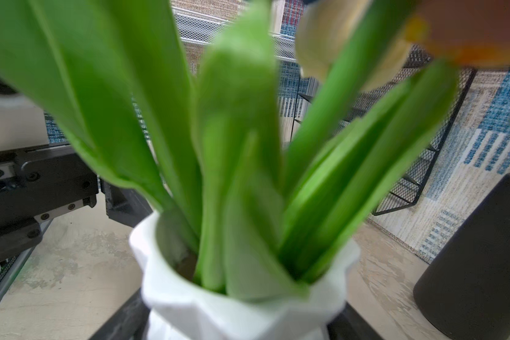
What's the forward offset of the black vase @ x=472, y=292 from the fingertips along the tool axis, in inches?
4.4
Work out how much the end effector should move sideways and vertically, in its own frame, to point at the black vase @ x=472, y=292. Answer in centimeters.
30.5 to the right, 15.0 down
